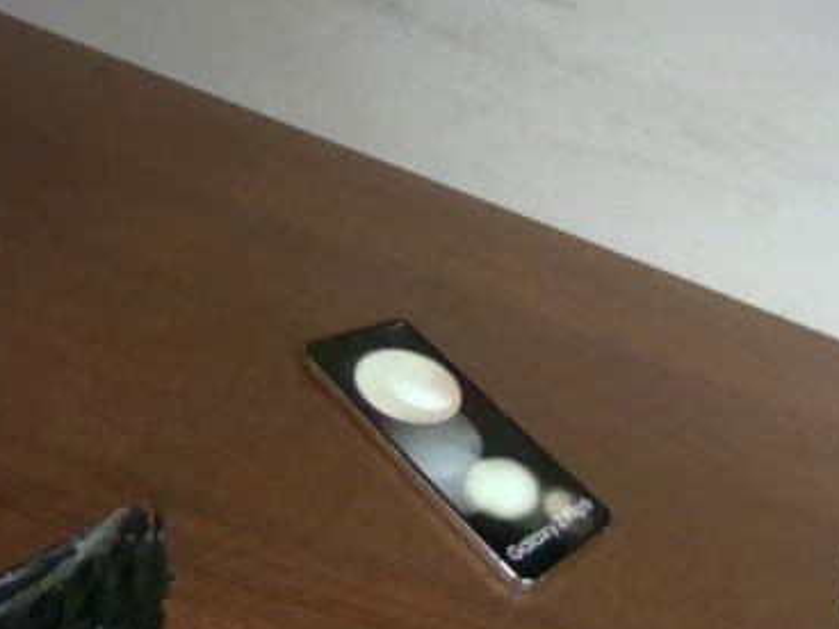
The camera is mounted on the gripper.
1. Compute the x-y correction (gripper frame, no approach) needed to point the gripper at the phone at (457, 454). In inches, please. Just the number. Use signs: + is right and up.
(-1.2, -6.0)
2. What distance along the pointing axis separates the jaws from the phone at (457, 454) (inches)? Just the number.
8.5
